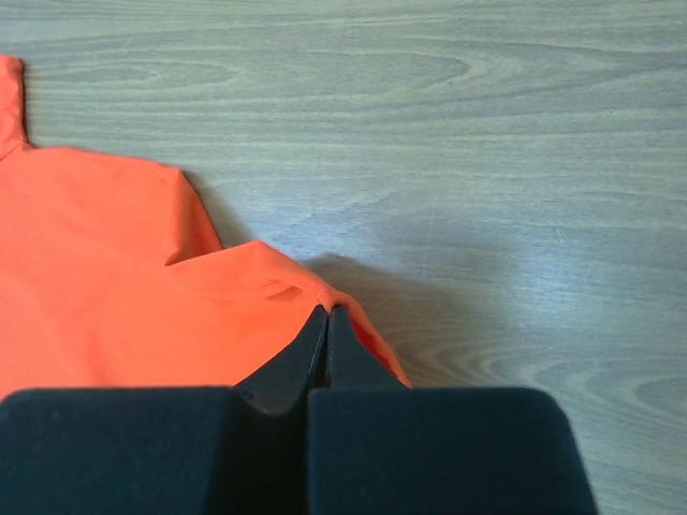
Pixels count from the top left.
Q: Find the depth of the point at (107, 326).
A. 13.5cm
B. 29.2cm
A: B.
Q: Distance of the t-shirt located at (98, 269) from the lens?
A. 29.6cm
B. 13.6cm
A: A.
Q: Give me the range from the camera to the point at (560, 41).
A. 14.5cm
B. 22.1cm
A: B.
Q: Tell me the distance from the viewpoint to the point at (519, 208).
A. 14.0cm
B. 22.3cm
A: B.
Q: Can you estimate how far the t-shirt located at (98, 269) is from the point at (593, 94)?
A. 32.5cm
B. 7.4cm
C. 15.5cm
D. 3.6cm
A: A.
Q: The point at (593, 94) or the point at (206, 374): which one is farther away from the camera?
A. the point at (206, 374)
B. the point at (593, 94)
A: A.
